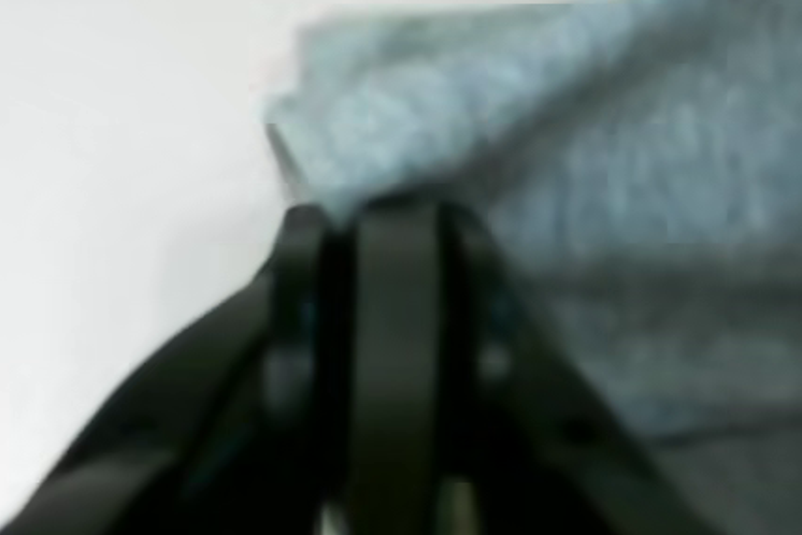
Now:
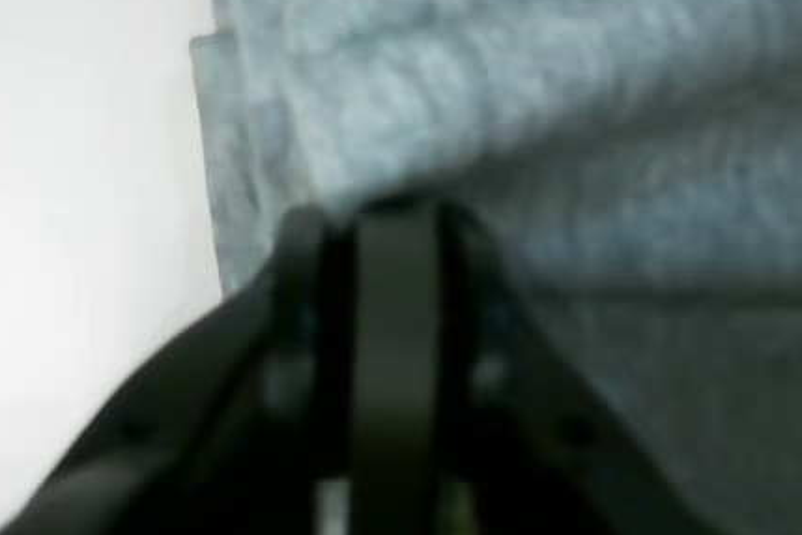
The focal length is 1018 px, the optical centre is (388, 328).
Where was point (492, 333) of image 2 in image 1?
on the gripper
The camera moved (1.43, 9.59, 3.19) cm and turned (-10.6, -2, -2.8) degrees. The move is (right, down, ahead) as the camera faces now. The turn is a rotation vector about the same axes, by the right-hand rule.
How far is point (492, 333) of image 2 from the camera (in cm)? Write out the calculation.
Match in image 1: it moves with the camera, so can't triangulate
Depth ≈ 9.8 cm
